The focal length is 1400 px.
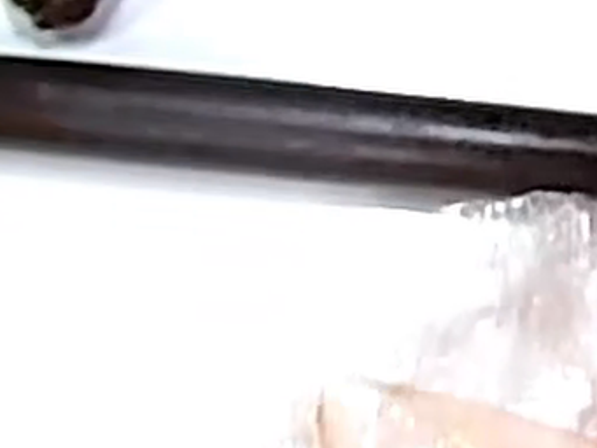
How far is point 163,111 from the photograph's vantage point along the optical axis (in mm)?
385

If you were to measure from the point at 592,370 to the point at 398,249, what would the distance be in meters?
0.063

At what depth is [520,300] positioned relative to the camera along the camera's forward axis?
1.241ft

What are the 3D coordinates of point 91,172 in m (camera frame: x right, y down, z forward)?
(-0.059, -0.015, 0.402)

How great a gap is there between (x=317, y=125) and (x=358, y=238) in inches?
1.35

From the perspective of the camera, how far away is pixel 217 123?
15.12 inches

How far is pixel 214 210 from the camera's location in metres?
0.397

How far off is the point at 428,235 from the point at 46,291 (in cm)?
11.1

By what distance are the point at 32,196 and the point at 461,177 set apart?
123 millimetres

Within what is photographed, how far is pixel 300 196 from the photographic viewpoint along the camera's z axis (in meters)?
0.394

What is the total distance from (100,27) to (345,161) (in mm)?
88

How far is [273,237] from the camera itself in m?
0.394

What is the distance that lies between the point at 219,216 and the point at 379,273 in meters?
0.048

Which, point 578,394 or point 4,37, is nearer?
point 578,394

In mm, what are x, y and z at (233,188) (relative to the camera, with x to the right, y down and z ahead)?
(-18, -10, 397)

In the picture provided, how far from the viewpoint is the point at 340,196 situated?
1.285 ft

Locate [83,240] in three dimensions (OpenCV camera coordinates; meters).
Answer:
(-0.061, 0.005, 0.404)

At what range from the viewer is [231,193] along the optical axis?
1.301ft

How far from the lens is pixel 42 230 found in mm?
407
